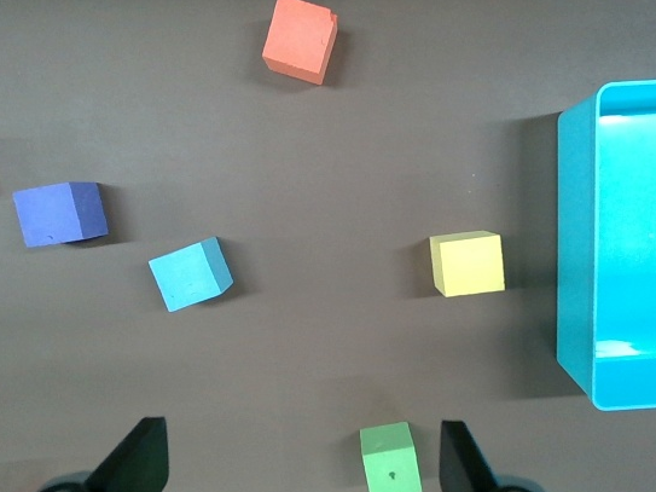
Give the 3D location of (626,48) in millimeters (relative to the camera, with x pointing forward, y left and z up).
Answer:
(509, -329, 217)

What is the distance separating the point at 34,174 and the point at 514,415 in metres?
0.640

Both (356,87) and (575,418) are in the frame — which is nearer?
(356,87)

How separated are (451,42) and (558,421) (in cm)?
46.9

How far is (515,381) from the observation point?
22.06 inches

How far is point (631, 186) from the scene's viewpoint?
52.3cm

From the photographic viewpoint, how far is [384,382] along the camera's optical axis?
56.5 cm

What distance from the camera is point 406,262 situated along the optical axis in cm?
54.6

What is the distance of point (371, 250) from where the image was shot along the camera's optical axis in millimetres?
545

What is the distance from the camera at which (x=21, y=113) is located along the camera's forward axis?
1.762 feet

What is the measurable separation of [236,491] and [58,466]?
0.230 metres

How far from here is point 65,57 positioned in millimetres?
528

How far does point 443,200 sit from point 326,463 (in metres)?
0.357

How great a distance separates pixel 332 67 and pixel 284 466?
483mm

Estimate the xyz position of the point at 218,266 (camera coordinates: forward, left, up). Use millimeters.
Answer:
(514, 120, -23)

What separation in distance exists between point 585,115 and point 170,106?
0.434 m

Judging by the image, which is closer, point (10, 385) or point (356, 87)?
point (356, 87)

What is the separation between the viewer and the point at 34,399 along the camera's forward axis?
58.2 cm

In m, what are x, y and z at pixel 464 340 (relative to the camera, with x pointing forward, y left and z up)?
(0.556, -0.164, -0.114)

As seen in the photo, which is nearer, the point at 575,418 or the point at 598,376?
the point at 598,376

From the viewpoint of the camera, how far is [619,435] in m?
0.566
